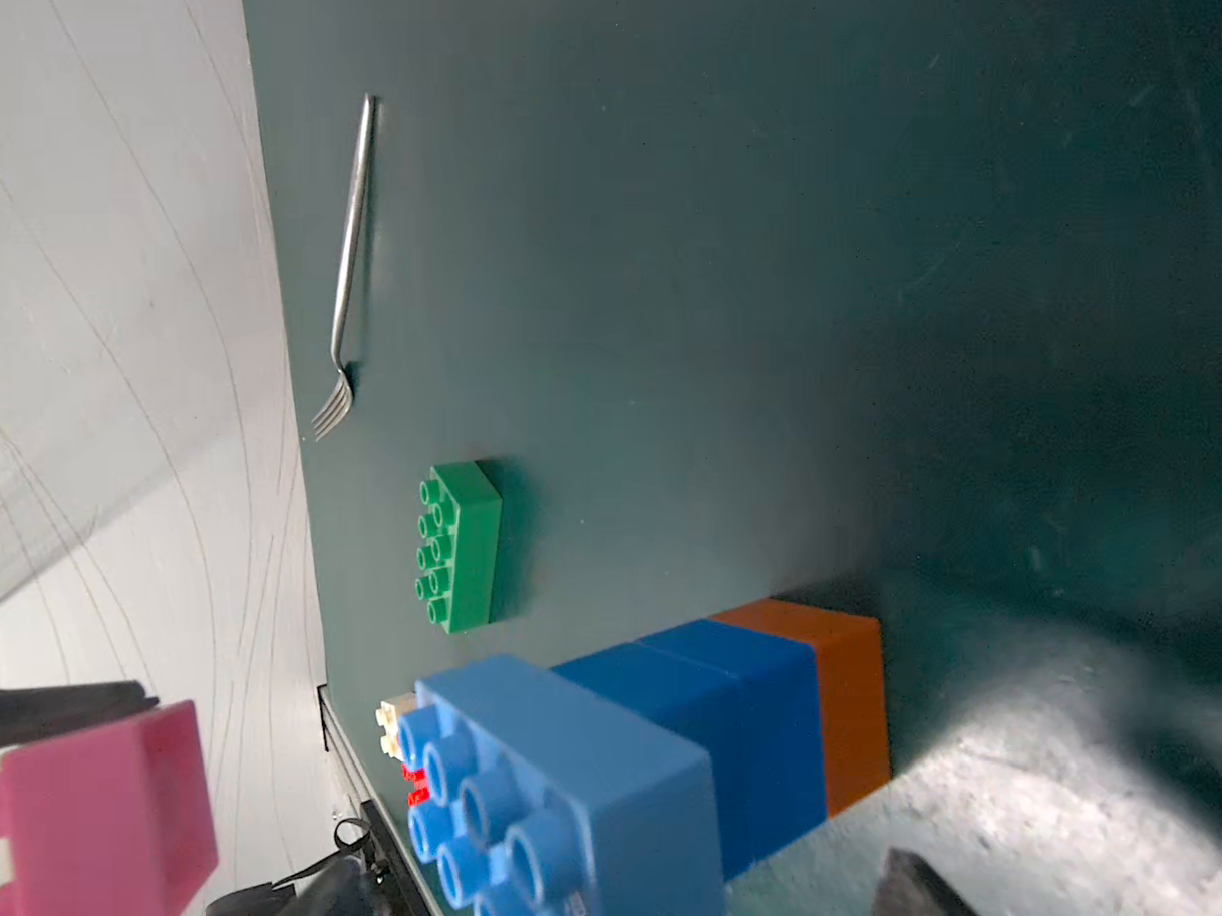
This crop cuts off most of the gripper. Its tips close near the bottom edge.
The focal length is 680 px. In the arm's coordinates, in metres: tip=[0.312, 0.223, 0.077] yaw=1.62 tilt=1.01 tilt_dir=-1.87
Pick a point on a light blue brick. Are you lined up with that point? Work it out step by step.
Light blue brick: pixel (567, 821)
Going straight down, the gripper lands at: (741, 837)
Gap right in the picture ~ 0.005 m, ignoring height (the point only appears left of the landing spot because of the viewpoint)
Gap up in the picture ~ 0.017 m
Picture right, in the arm's axes = (cos(yaw), sin(yaw)) = (cos(1.62), sin(1.62)) = (-0.049, 0.999)
Picture up, in the arm's axes = (-sin(yaw), cos(yaw)) = (-0.999, -0.049)
Move = gap right * picture right + gap up * picture up = 0.005 * (-0.049, 0.999) + 0.017 * (-0.999, -0.049) = (-0.017, 0.004) m
Goal = tip + move = (0.312, 0.223) + (-0.017, 0.004) = (0.295, 0.227) m
Length of the move = sqrt((-0.017)**2 + 0.004**2) = 0.017 m
Lined up (within 0.02 m)? 0.017 < 0.02, so yes
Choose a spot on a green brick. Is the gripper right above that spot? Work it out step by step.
Green brick: pixel (461, 495)
Going straight down, the gripper lands at: (741, 837)
Gap right in the picture ~ -0.189 m
Gap up in the picture ~ 0.027 m
Picture right, in the arm's axes = (cos(yaw), sin(yaw)) = (cos(1.62), sin(1.62)) = (-0.049, 0.999)
Picture up, in the arm's axes = (-sin(yaw), cos(yaw)) = (-0.999, -0.049)
Move = gap right * picture right + gap up * picture up = -0.189 * (-0.049, 0.999) + 0.027 * (-0.999, -0.049) = (-0.018, -0.190) m
Goal = tip + move = (0.312, 0.223) + (-0.018, -0.190) = (0.294, 0.033) m
Length of the move = sqrt((-0.018)**2 + (-0.190)**2) = 0.191 m
Lined up (within 0.02 m)? 0.191 >= 0.02, so no
